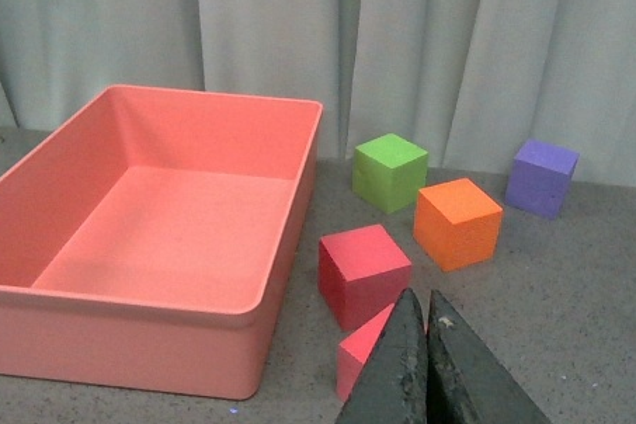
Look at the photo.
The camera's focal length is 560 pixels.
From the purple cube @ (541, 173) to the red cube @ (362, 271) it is 270 mm.
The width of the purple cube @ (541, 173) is 66 mm.
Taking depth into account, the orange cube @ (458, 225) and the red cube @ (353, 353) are 184 mm apart.
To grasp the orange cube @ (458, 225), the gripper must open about 94 mm.
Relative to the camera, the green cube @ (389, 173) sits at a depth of 595 mm.
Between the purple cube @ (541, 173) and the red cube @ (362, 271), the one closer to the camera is the red cube.
